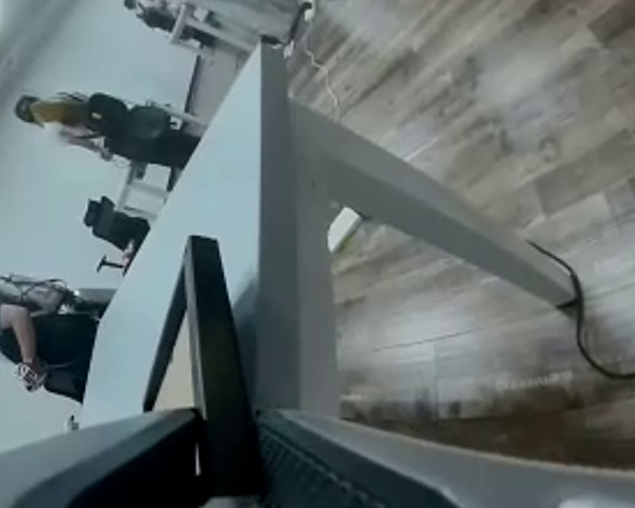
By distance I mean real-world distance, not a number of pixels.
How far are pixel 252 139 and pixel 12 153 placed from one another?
4541 millimetres

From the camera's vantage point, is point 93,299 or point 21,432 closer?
point 93,299

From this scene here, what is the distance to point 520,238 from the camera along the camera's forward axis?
19.87 inches

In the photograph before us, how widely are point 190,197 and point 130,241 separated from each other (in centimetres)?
319.3

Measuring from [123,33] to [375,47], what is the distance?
209.95 inches

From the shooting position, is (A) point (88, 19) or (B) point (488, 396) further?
(A) point (88, 19)

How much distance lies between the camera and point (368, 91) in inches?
53.03

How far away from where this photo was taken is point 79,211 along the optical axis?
131.67 inches

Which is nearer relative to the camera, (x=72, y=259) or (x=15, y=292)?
(x=15, y=292)

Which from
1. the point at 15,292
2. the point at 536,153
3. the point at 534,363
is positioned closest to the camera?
the point at 534,363

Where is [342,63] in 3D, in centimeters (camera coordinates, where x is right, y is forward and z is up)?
(15.1, 154.2, 88.9)

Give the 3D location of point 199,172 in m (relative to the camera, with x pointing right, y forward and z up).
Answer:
(-0.108, 0.308, 0.078)

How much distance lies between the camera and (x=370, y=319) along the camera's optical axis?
1.025m

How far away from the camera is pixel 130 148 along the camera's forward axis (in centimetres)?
180.0

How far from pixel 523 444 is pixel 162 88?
565.2 cm

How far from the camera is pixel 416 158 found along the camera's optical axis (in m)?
1.078

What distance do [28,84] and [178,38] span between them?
2.612 metres

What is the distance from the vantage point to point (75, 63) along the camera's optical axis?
3.759 metres

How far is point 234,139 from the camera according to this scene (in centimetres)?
24.2

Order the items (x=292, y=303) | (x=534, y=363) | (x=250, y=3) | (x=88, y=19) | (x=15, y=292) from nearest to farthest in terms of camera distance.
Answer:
1. (x=292, y=303)
2. (x=534, y=363)
3. (x=15, y=292)
4. (x=250, y=3)
5. (x=88, y=19)

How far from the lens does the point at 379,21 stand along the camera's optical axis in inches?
54.32

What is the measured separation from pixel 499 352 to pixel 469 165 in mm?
479

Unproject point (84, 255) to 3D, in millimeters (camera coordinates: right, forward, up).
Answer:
(-2527, 3239, -33)
